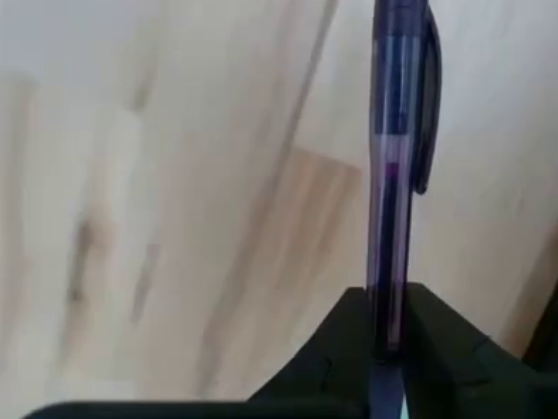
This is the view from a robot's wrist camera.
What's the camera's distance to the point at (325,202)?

Somewhere near 14.0 centimetres.

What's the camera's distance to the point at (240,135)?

Somewhere near 13.9 centimetres.

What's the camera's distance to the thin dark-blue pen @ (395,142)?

Somewhere near 9.3 centimetres.

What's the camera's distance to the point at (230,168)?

Somewhere near 14.1 centimetres.

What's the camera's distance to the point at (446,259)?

Somewhere near 14.0 centimetres.

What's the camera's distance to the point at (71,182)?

Somewhere near 14.6 centimetres.

